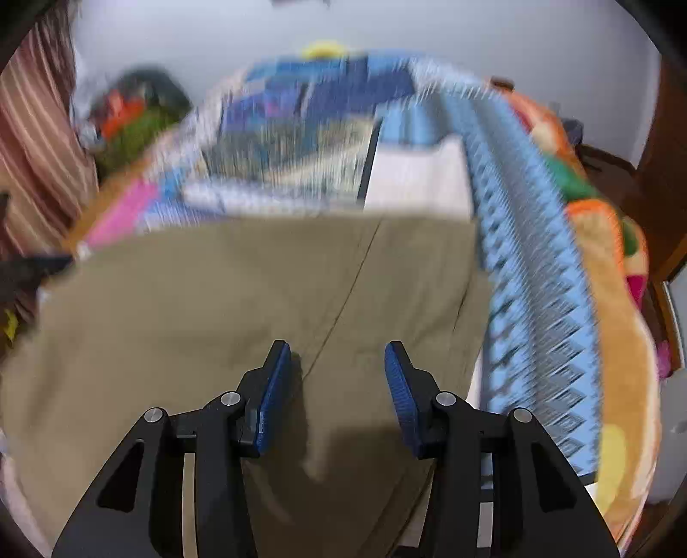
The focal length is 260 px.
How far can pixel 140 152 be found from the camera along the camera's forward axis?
1050mm

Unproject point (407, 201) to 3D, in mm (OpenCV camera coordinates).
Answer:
(60, -70, 209)

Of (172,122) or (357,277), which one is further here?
(172,122)

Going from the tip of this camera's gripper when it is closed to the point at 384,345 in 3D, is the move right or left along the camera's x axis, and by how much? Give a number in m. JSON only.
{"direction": "right", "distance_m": 0.023}

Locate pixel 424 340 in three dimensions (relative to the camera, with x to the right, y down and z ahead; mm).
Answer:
(46, 29, 130)

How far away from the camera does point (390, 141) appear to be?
0.250 m

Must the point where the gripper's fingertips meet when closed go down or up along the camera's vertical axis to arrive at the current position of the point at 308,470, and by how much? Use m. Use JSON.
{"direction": "down", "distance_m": 0.050}

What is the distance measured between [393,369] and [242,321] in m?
0.085

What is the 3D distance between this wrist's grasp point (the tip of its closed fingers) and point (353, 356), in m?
0.008

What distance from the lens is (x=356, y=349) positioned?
129 millimetres

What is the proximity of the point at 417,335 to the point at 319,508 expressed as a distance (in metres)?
0.100

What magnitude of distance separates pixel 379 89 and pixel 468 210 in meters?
0.315

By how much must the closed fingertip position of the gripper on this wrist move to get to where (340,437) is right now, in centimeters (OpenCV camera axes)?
(0.1, 3.4, -2.1)

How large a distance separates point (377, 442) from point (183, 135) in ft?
2.313

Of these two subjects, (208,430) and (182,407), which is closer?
(208,430)

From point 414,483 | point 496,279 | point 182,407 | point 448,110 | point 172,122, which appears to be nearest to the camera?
point 414,483

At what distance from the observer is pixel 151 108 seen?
1011mm

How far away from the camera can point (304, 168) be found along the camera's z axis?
0.239 metres

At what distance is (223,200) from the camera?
21.4 centimetres

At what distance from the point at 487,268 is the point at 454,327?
0.058 meters

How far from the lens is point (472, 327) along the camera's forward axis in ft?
0.453

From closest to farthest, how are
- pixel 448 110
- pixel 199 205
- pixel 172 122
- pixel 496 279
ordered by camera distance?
pixel 496 279 < pixel 199 205 < pixel 448 110 < pixel 172 122

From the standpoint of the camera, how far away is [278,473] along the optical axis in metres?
0.100

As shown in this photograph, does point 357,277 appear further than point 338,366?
Yes

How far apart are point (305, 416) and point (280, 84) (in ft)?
2.019

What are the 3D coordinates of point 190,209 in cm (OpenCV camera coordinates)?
(-13.1, -6.8, 20.7)

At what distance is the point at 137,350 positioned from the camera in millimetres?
133
